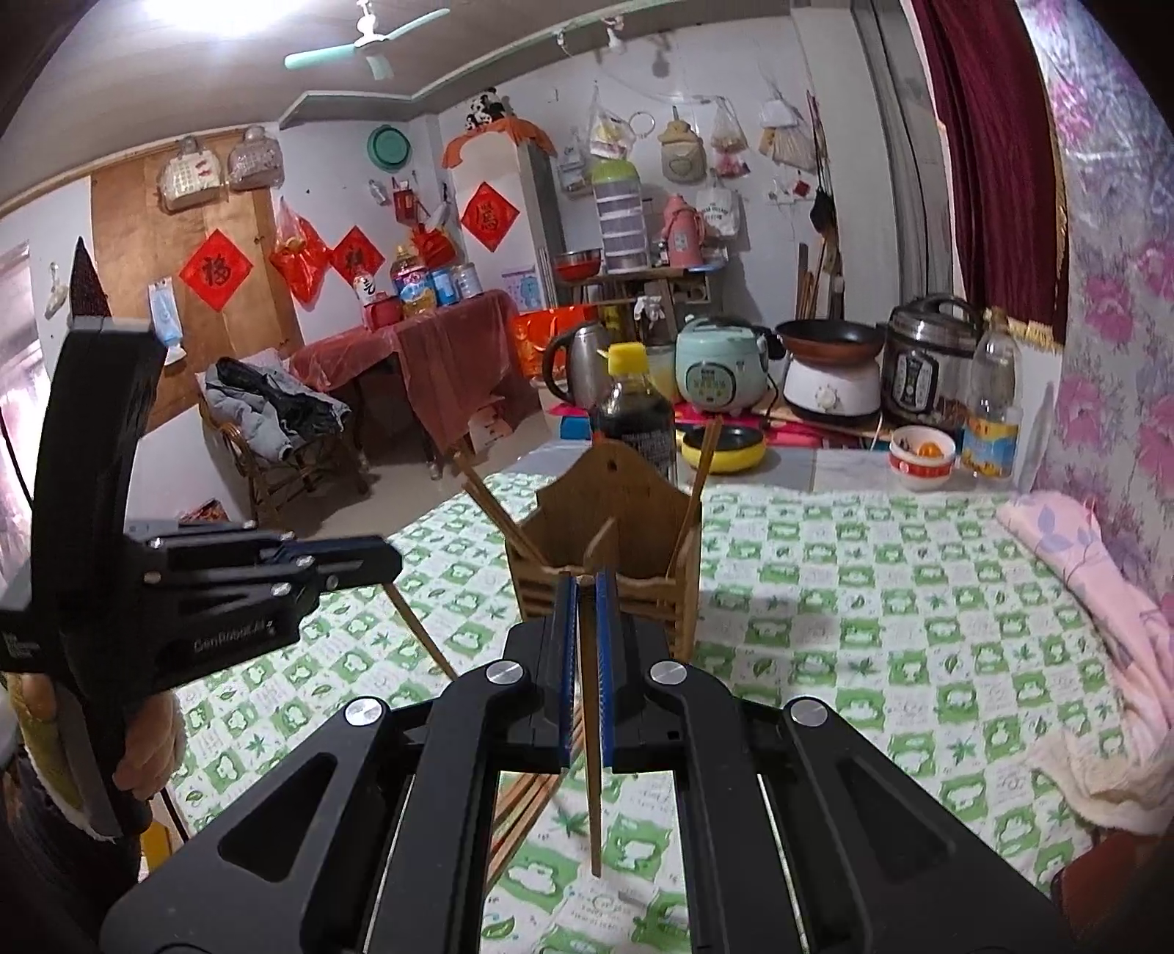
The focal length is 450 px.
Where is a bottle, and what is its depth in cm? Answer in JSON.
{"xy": [633, 415], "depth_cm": 36.1}
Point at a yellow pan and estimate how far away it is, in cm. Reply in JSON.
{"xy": [739, 452], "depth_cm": 72.5}
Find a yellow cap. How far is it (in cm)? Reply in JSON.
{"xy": [625, 359], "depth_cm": 36.3}
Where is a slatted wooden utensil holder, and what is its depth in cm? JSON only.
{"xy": [609, 511], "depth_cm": 37.2}
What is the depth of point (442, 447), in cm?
195.8
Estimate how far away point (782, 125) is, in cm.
164.1
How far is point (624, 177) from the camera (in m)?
1.884
